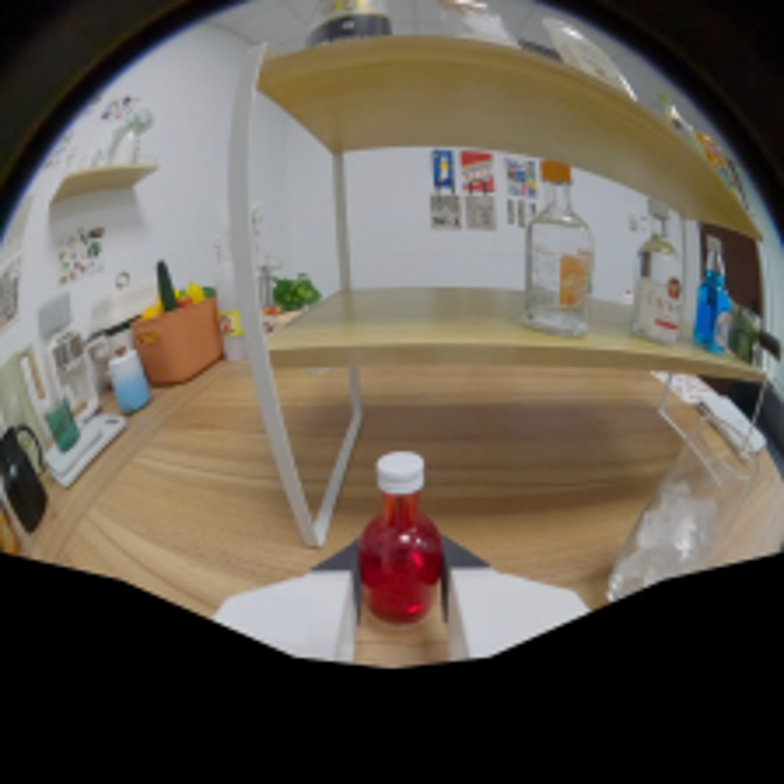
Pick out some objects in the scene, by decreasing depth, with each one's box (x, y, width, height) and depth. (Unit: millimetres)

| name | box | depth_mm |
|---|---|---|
| green plant | [273, 273, 49, 39] | 1249 |
| orange basket | [130, 298, 94, 87] | 493 |
| wooden wall shelf | [270, 287, 493, 95] | 165 |
| clear glass bottle | [522, 161, 73, 175] | 118 |

